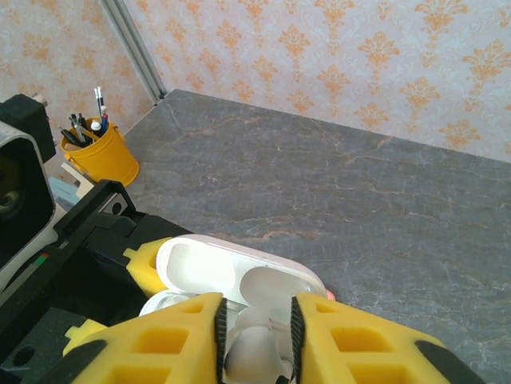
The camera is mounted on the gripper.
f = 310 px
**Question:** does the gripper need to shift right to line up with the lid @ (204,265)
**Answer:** no

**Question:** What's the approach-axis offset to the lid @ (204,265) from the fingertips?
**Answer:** around 2.2 centimeters

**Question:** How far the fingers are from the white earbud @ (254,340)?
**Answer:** around 0.9 centimeters

